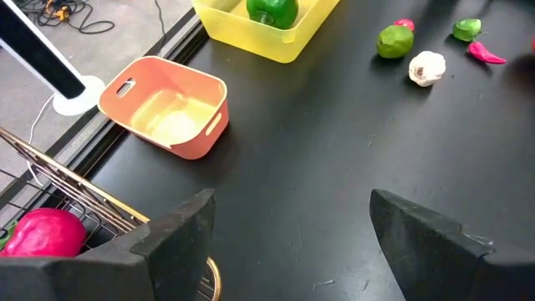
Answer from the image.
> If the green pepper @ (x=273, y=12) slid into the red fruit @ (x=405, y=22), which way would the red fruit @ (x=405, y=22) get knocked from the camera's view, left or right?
Right
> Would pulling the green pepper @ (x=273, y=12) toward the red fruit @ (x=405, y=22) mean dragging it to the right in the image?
Yes
